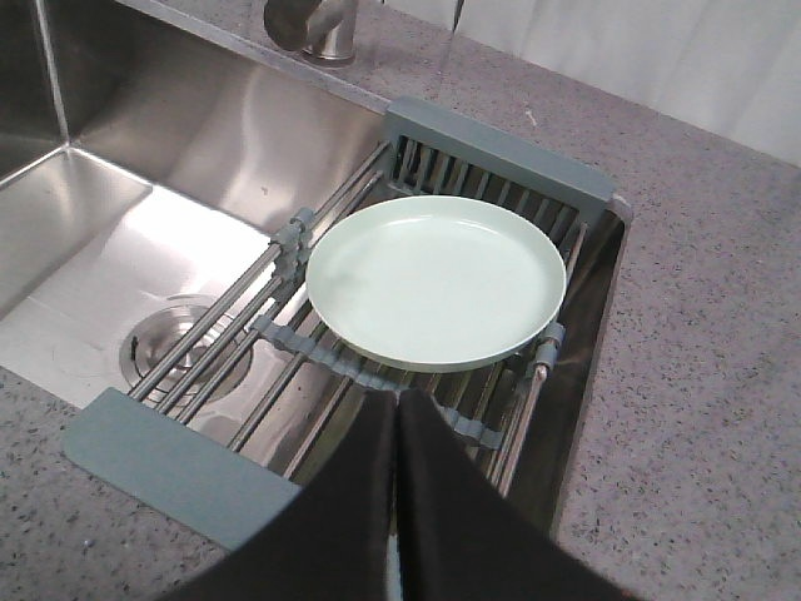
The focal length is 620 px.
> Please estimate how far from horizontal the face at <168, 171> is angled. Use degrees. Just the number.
84
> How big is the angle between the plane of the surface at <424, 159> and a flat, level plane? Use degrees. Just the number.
90
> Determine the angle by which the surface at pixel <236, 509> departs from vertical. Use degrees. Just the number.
88
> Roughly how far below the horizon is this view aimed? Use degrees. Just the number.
46
